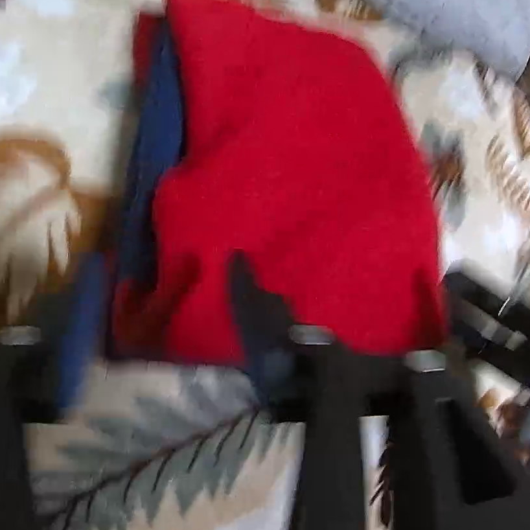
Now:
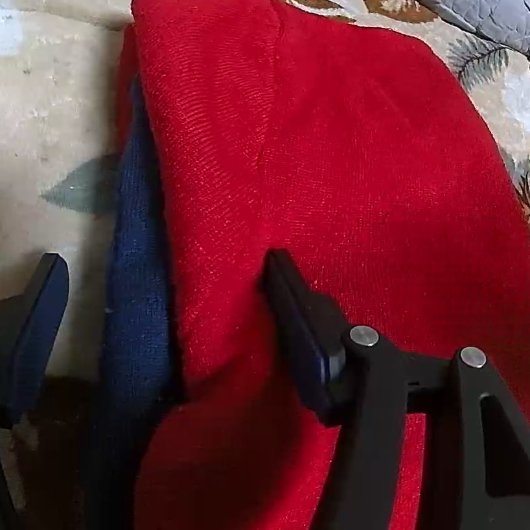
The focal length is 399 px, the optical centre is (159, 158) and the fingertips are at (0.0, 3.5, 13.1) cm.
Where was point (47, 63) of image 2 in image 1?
[91, 27]
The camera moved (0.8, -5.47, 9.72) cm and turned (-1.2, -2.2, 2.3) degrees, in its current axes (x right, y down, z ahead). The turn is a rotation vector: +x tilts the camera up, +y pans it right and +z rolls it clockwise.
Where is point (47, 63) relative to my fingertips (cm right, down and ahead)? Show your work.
Same point in image 1: (91, 27)
Lens distortion: small
With the camera's turn undone = (91, 27) rotated by (1.2, 2.2, -2.3) degrees = (101, 21)
Disparity in x = 101 − 47 = 54 px
Pixels from centre = 101 − 159 = -58 px
Depth = (focal length × move right − pixels from centre × move ahead) ÷ disparity = (399 × 0.8 − (-58) × 9.72) ÷ 54 = (319.2 − (-563.76)) ÷ 54 = 882.96 ÷ 54 = 16.4 cm
Right of the camera ≈ -4.8 cm
Down from the camera ≈ -4.1 cm
From the fingertips = (right, down, depth) − fingertips = (-4.8, -4.1, 16.4) − (0.0, 3.5, 13.1) = (-4.8, -7.6, 3.3) cm
Between the fingers? no
